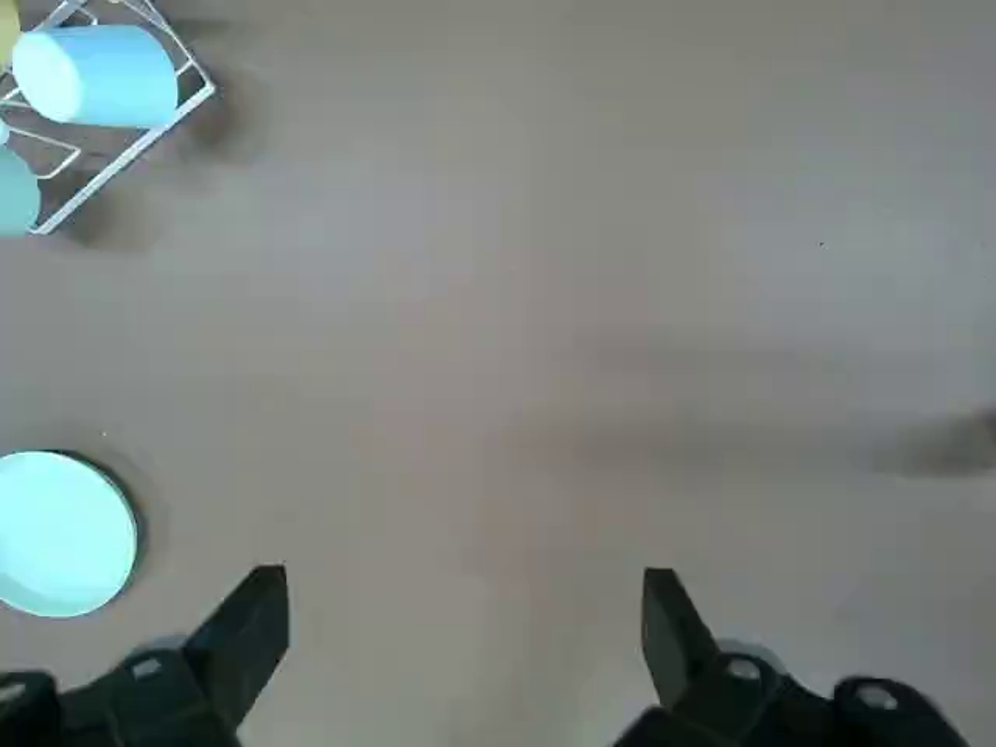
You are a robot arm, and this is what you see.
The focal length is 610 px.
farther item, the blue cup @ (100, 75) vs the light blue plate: the light blue plate
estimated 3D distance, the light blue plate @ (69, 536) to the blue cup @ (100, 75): 47.4 cm
